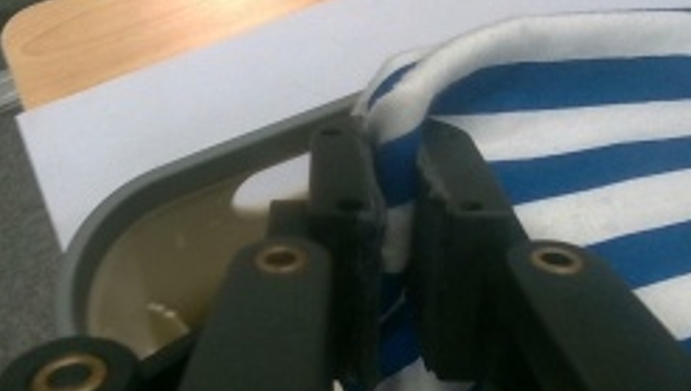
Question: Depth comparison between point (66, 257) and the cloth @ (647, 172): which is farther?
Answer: Point (66, 257)

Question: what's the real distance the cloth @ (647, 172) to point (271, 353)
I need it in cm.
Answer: 8.7cm

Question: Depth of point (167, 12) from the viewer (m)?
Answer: 0.362m

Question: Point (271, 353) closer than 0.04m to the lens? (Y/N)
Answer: N

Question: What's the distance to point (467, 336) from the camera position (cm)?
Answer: 8.7cm

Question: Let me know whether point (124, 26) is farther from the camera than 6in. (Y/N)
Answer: Y

